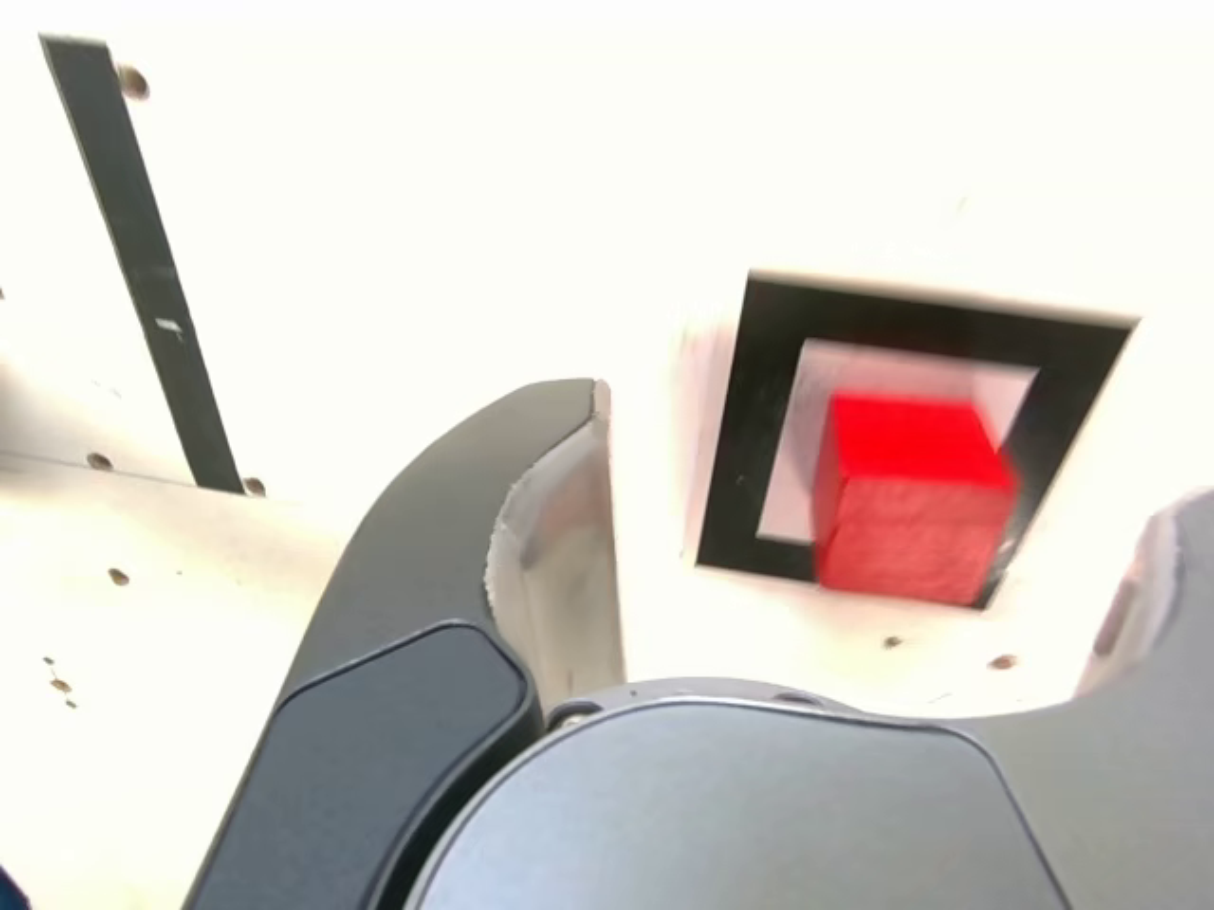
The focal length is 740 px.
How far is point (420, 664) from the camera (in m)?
0.07
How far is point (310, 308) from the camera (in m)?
0.23
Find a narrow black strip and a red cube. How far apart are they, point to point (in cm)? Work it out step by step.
Narrow black strip: pixel (143, 256), depth ≈ 22.5 cm
Red cube: pixel (911, 497), depth ≈ 17.9 cm
Difference in the image plane ≈ 22.7 cm
Depth difference = 22.5 − 17.9 = 4.6 cm
Straight-line distance = √(difference in the image plane² + depth difference²) = √(22.7² + 4.6²) = 23.2 cm
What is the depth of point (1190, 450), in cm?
20.1
